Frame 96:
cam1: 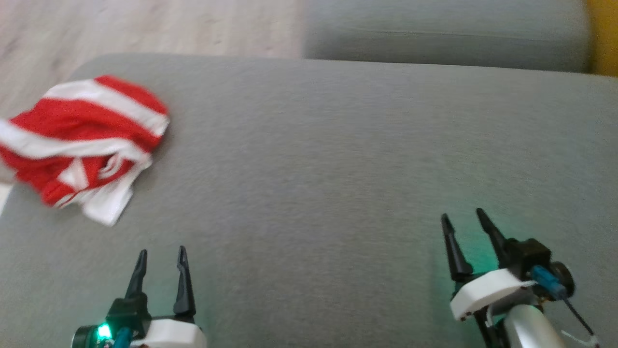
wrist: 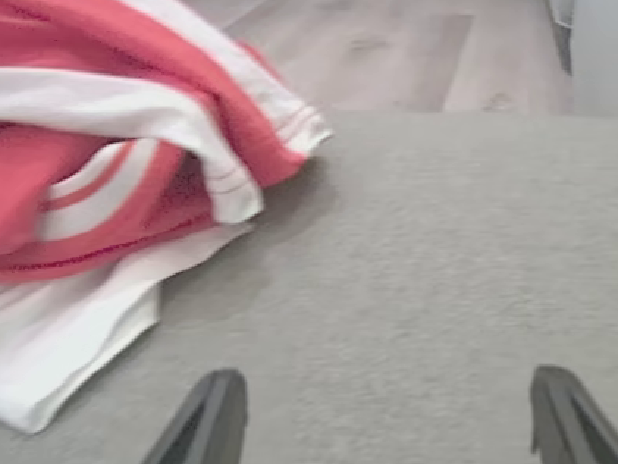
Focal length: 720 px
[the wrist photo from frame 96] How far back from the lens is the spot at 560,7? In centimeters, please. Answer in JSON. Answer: {"estimate_cm": 174.2}
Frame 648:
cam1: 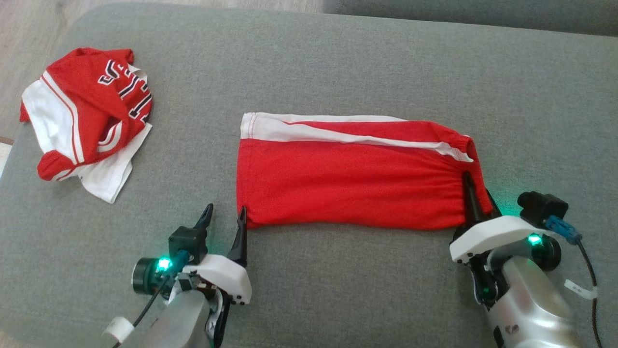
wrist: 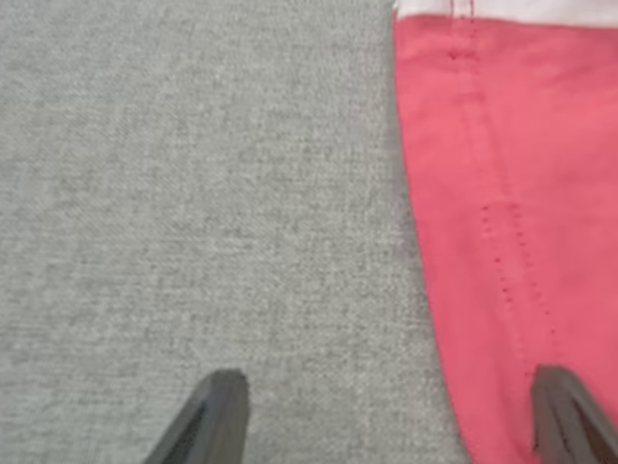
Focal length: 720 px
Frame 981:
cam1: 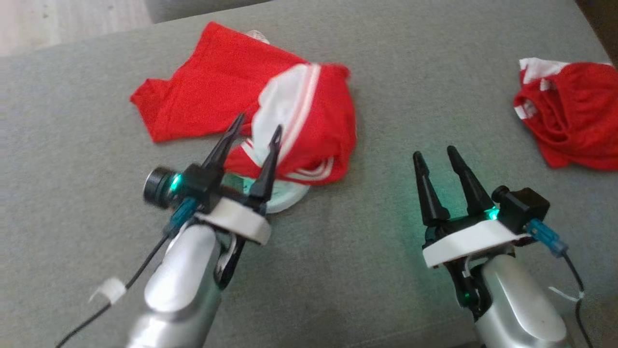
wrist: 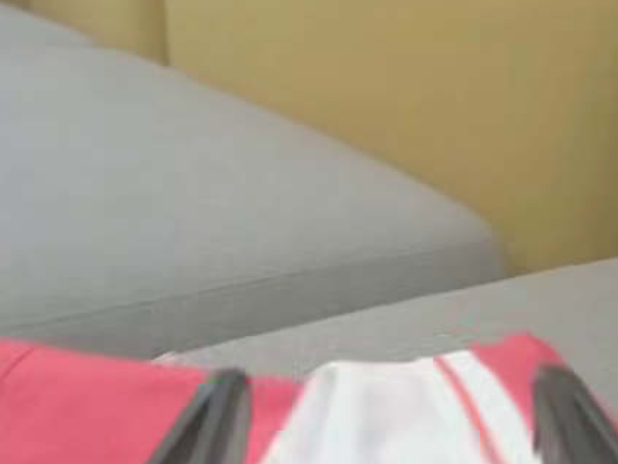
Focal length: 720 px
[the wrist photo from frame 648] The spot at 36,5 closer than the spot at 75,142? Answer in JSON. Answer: {"estimate": false}
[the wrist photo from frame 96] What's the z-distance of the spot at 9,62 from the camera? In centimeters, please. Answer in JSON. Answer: {"estimate_cm": 28.0}
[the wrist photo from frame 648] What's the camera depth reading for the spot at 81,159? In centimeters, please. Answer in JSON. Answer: {"estimate_cm": 15.5}
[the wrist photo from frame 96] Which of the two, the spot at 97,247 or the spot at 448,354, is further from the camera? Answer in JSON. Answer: {"estimate": "spot at 97,247"}
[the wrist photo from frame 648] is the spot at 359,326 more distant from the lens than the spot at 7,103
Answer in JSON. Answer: {"estimate": false}
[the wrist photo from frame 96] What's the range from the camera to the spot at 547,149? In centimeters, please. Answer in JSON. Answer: {"estimate_cm": 35.8}
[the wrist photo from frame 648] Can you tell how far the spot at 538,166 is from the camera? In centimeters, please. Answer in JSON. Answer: {"estimate_cm": 14.0}
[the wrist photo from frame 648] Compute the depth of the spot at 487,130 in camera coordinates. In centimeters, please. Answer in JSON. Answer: {"estimate_cm": 14.9}
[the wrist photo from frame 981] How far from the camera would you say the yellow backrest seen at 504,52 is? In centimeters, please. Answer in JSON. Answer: {"estimate_cm": 72.6}
